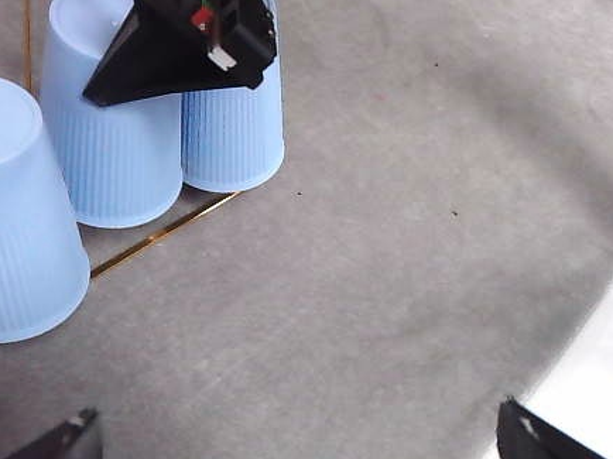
distance camera to the spot at pixel column 230, row 383: 38 cm.
the spot at pixel column 343, row 47 to the spot at pixel column 230, row 383 straight line: 36 cm.
deeper object, the spot at pixel column 343, row 47 vs the spot at pixel column 6, row 154: The spot at pixel column 343, row 47.
